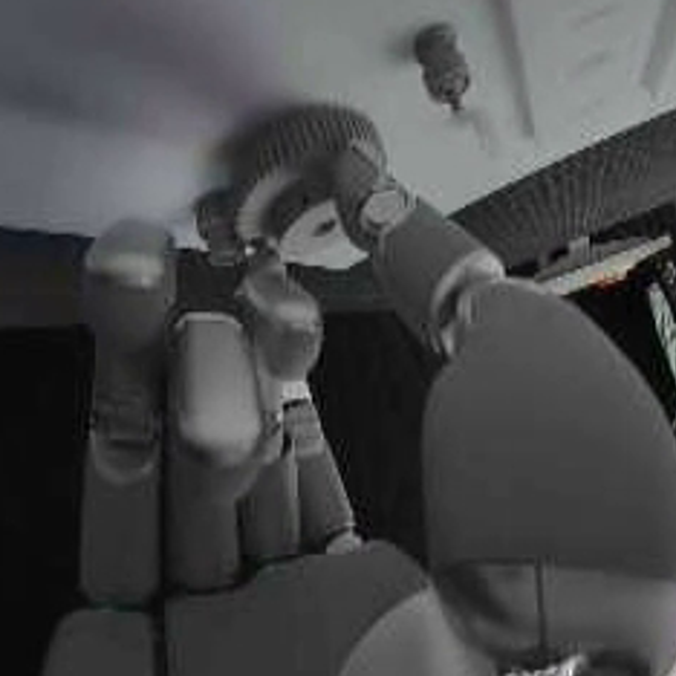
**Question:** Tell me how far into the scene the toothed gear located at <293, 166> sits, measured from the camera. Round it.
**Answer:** 12 centimeters.

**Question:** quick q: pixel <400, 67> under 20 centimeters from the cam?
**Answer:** Yep.

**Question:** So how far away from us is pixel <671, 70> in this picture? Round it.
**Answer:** 12 centimeters.

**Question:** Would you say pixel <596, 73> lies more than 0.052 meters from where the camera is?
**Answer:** Yep.

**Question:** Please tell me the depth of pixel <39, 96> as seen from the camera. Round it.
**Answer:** 7 centimeters.

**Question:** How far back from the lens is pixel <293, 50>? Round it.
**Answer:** 9 centimeters.

